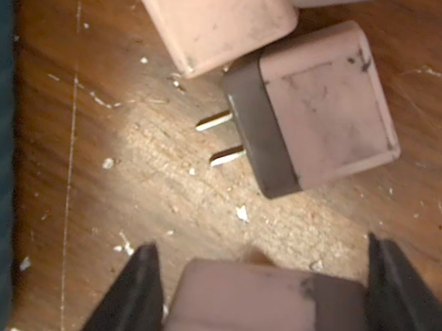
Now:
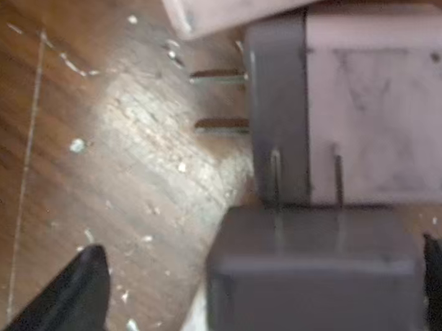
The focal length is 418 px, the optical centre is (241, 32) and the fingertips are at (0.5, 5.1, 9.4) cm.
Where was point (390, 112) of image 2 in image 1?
[334, 108]
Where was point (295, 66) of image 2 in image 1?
[260, 95]
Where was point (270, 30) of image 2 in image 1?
[238, 75]
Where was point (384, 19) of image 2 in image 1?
[312, 44]
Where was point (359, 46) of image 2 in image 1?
[298, 69]
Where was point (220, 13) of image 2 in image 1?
[210, 56]
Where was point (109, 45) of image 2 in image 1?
[127, 82]
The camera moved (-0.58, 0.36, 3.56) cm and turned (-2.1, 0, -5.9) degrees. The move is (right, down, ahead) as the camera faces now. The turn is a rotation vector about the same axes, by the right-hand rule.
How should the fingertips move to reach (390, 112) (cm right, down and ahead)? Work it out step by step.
In image 1: (334, 108)
Lens distortion: small
Corrected for the turn = (334, 108) rotated by (2.1, 0, 5.9) degrees = (326, 101)
Shift in x = 326 - 390 = -64 px
Pixels from centre = 326 - 241 = 85 px
Depth = (focal length * move right - pixels from centre * move ahead) / shift = (418 * (-0.58) - 85 * 3.56) / (-64) = (-242.44 - 302.6) / (-64) = -545.04 / (-64) = 8.5 cm
Right of the camera = (x - centre x) * depth / focal length = (390 - 241) * 8.5 / 418 = 3.0 cm
Down from the camera = (y - centre y) * depth / focal length = (112 - 32) * 8.5 / 418 = 1.6 cm
From the fingertips = (right, down, depth) - fingertips = (3.0, 1.6, 8.5) - (0.5, 5.1, 9.4) = (2.5, -3.5, -0.9) cm
Between the fingers? no
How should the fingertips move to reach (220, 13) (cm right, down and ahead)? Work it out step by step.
In image 1: (210, 56)
Lens distortion: small, but non-square pixels can throw off triangulation
Estimated depth ≈ 8.8 cm
Right of the camera = (x - centre x) * depth / focal length = (220 - 241) * 8.8 / 418 = -0.4 cm
Down from the camera = (y - centre y) * depth / focal length = (13 - 32) * 8.8 / 418 = -0.4 cm
From the fingertips = (right, down, depth) - fingertips = (-0.4, -0.4, 8.8) - (0.5, 5.1, 9.4) = (-0.9, -5.5, -0.6) cm
Between the fingers? no
